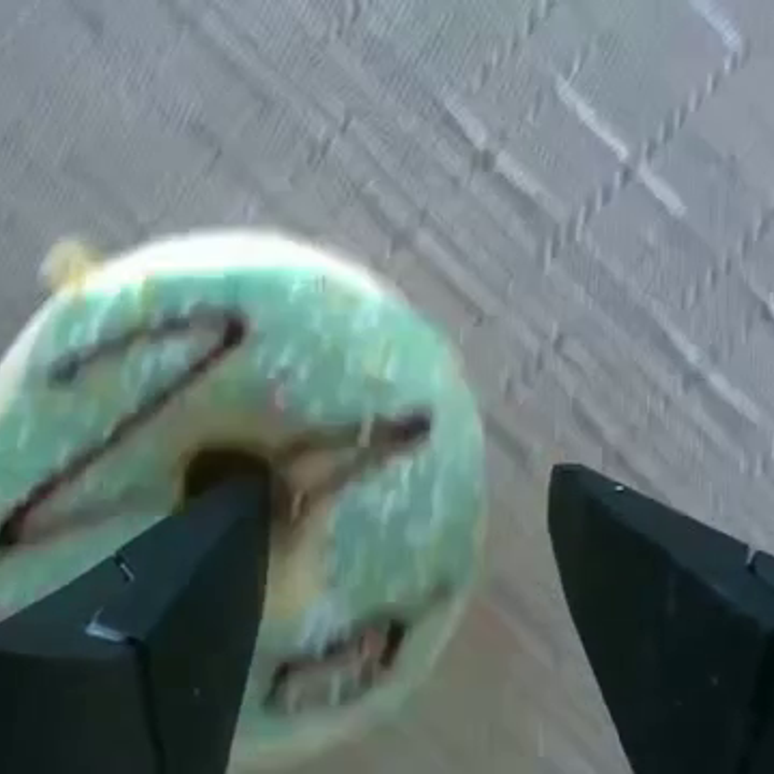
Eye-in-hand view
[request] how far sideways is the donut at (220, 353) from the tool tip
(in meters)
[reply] 0.030 meters left
